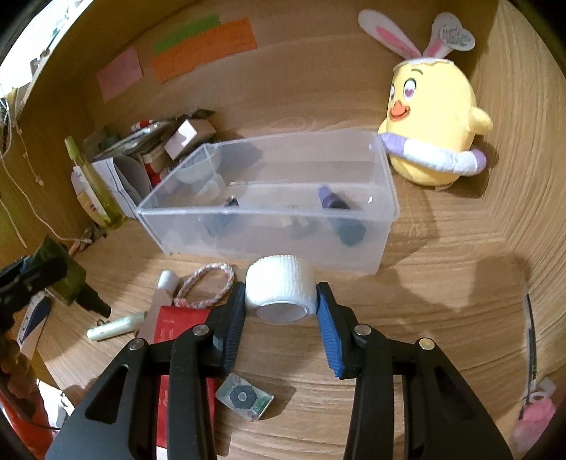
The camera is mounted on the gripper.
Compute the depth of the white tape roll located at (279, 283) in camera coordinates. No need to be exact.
4 inches.

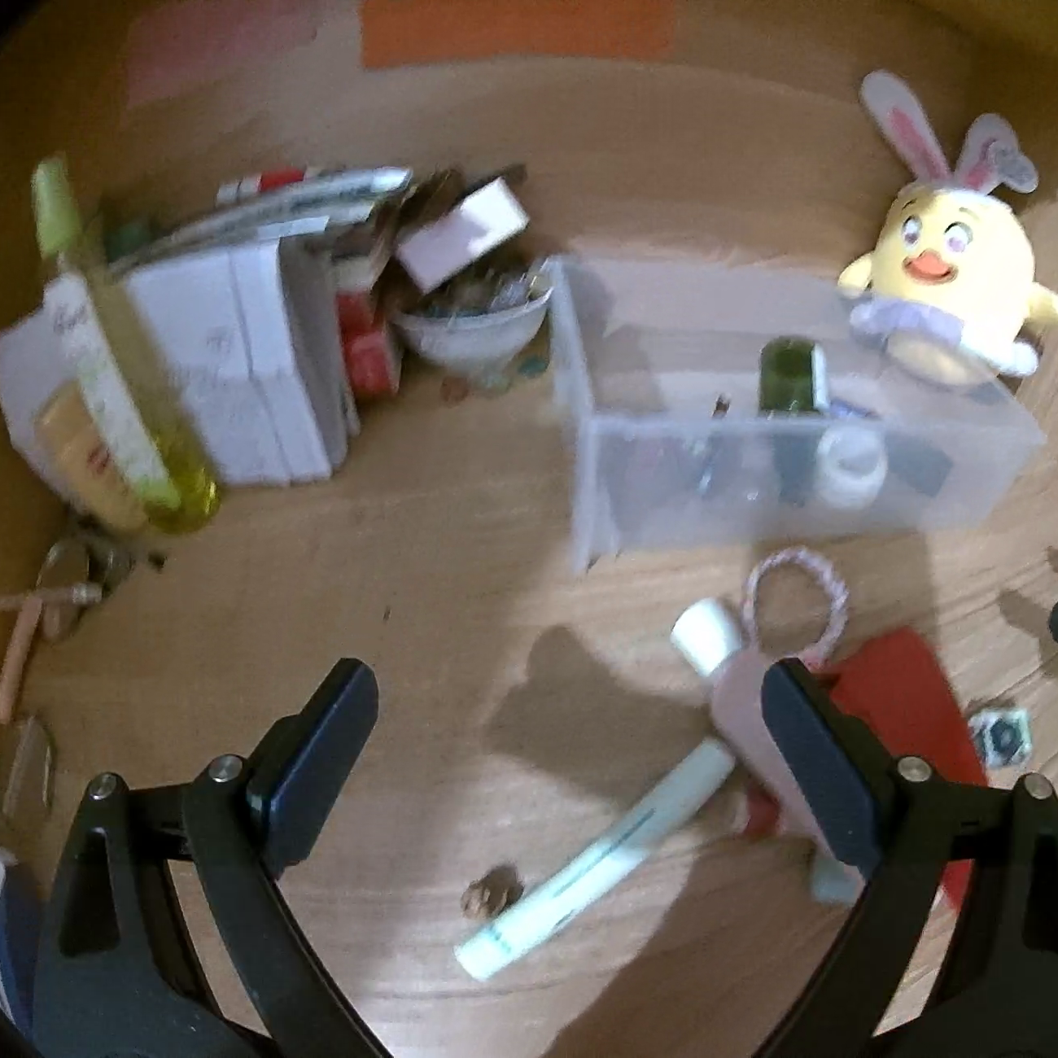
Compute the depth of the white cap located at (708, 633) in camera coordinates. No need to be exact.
7 inches.

